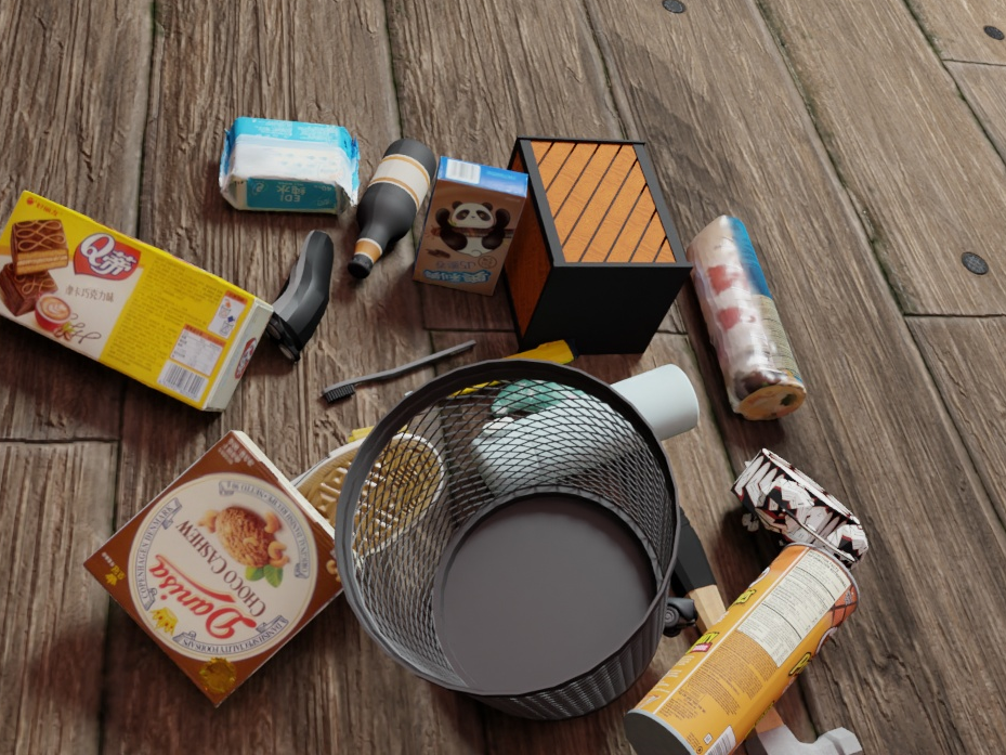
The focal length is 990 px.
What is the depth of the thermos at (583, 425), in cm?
90.4
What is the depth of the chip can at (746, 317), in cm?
106.0
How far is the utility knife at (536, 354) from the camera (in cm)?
96.8
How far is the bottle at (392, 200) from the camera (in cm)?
104.3
